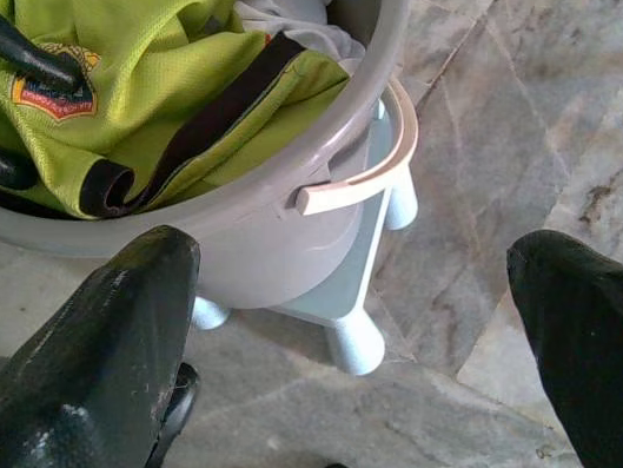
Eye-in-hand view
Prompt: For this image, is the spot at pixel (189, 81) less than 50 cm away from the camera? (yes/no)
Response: Yes.

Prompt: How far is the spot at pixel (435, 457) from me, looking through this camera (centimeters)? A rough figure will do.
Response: 69 cm.

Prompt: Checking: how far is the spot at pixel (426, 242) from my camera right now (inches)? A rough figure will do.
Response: 32 in.

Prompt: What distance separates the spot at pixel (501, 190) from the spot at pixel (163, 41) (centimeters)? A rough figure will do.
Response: 71 cm.

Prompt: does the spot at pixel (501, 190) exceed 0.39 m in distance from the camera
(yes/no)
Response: Yes.

